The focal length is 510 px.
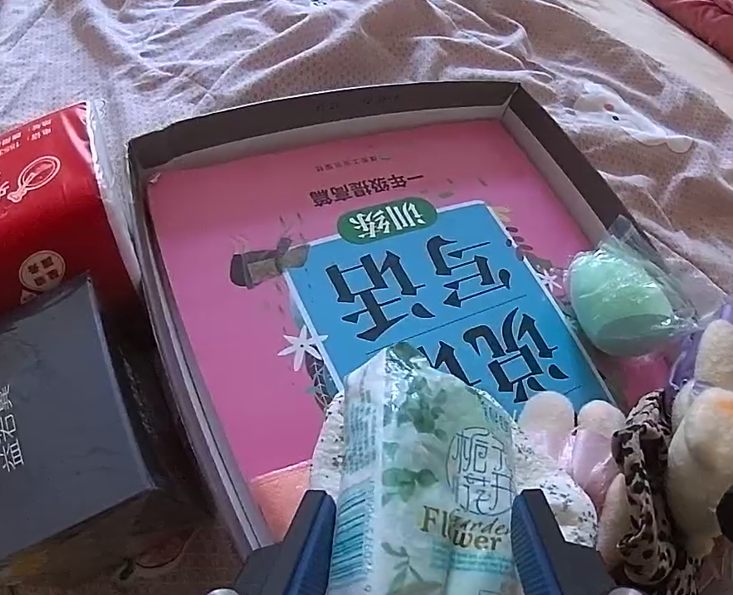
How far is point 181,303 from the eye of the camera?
0.200 metres

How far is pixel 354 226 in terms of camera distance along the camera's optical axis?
0.236m

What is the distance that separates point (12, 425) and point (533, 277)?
0.226 meters

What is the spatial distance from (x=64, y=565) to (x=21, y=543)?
2.8 cm

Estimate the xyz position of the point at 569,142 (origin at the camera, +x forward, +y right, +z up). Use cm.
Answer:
(26.2, 11.1, 9.1)

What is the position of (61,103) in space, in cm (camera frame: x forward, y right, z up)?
(27.2, -19.9, 13.2)

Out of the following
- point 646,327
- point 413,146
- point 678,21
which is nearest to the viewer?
point 646,327

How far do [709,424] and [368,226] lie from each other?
167mm

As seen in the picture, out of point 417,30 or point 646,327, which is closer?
point 646,327

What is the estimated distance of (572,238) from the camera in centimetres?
26.2

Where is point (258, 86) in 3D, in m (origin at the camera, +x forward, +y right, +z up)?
(0.266, -0.062, 0.119)

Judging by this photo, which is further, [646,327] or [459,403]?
[646,327]

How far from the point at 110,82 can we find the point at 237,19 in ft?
0.334

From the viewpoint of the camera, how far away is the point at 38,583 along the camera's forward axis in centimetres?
13.0

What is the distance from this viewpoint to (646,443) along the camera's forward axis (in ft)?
0.444

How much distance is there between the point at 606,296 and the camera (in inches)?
8.06

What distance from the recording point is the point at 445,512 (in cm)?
11.2

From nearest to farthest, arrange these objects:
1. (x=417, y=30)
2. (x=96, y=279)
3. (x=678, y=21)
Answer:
(x=96, y=279) < (x=417, y=30) < (x=678, y=21)

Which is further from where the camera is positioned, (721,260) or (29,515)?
(721,260)

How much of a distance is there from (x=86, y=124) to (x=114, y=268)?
5.5 cm

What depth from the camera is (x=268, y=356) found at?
19.6cm

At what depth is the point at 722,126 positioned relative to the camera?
342mm

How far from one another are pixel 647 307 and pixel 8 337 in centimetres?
24.0
